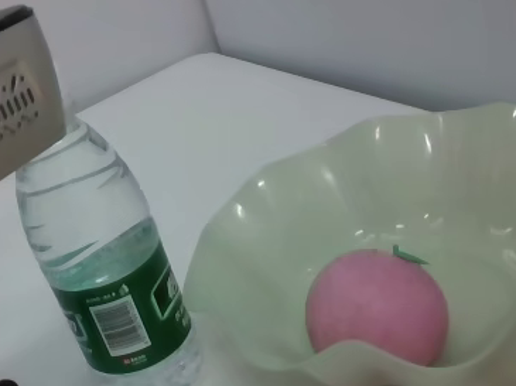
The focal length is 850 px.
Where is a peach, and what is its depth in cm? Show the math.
Location: (375, 311)
Endpoints: (307, 295), (448, 314)
Size in pixels = sqrt((448 - 307)^2 + (314 - 295)^2) = 142 px
Physical size ≈ 6.2 cm
Distance = focal length * physical size / size in pixels = 850 * 6.2 / 142 = 37.1 cm
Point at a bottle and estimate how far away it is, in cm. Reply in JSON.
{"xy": [113, 294], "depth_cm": 40.1}
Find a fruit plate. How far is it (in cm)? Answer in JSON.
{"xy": [375, 224], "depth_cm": 49.1}
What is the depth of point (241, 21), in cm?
81.6
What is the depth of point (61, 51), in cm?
84.1
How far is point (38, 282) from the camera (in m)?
0.59
